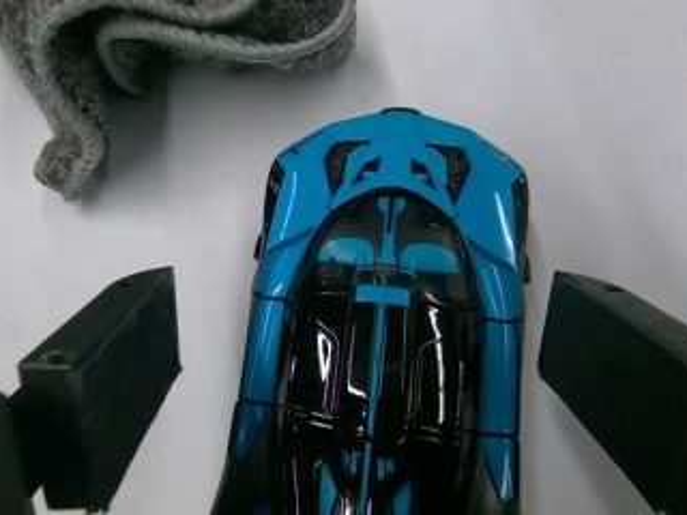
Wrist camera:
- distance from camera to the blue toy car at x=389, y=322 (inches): 4.0
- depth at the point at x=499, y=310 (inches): 4.3
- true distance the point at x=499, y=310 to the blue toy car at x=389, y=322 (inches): 1.1
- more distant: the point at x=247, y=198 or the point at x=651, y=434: point at x=247, y=198
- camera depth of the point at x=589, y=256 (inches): 5.3
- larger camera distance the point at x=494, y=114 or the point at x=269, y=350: point at x=494, y=114
